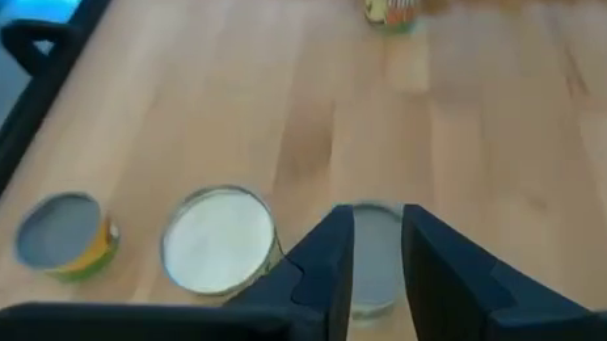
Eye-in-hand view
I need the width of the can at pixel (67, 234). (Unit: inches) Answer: 2.8 in
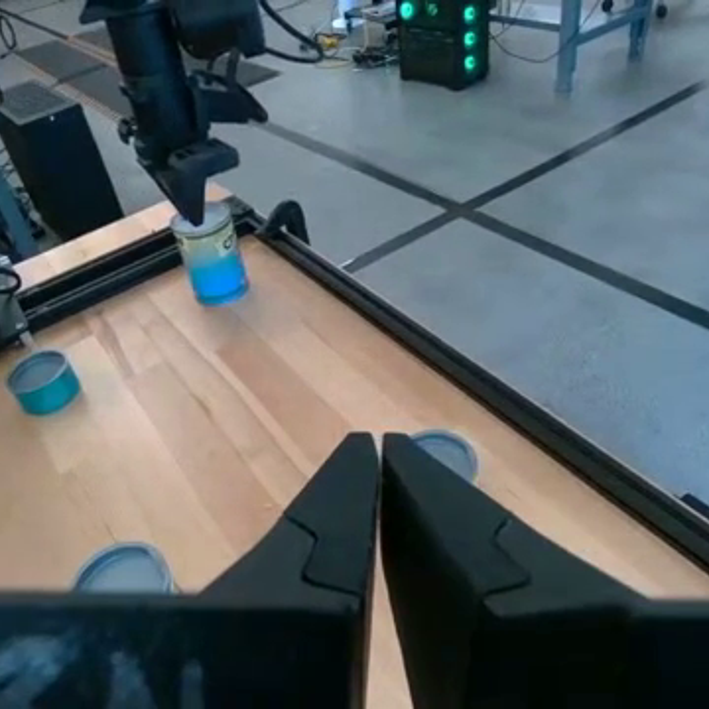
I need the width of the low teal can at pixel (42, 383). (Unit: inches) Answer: 2.4 in
